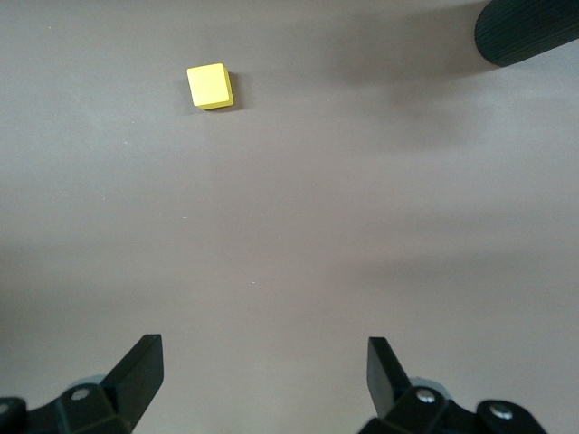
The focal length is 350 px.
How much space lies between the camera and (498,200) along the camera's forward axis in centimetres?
54.3

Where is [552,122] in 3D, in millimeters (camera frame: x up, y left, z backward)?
(144, -391, -520)

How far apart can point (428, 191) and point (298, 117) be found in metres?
0.230

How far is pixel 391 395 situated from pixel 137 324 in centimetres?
57.5

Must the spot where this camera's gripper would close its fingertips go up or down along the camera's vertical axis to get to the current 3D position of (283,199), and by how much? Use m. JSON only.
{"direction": "up", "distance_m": 0.089}

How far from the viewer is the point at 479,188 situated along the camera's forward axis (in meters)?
0.540

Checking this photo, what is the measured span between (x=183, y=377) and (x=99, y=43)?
21.78 inches

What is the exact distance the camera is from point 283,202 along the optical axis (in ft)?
1.797

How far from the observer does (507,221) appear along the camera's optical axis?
550 millimetres

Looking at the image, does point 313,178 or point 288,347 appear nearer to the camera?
point 313,178

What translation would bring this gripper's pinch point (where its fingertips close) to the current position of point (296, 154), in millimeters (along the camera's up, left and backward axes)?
(157, -18, -369)

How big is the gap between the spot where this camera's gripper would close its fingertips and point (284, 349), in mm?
467

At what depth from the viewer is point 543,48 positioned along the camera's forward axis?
0.407 metres

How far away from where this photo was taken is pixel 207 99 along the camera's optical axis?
1.534 feet

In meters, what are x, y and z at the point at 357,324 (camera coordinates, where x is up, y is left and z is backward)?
(-0.178, -0.111, -0.588)

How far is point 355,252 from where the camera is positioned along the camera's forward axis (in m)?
0.563

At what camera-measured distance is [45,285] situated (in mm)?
580

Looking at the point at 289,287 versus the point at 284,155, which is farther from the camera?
the point at 289,287

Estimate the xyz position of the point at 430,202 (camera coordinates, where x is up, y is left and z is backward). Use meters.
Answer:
(0.024, -0.216, -0.545)

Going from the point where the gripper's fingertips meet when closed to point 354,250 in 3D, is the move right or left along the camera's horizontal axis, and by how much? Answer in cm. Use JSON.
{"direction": "right", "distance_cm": 11.1}

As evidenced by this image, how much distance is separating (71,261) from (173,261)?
17.0 centimetres

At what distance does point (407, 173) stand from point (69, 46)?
0.534 m

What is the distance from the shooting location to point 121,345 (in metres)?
0.602

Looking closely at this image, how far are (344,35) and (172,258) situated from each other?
1.407 feet

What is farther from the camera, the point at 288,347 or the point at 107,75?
the point at 288,347
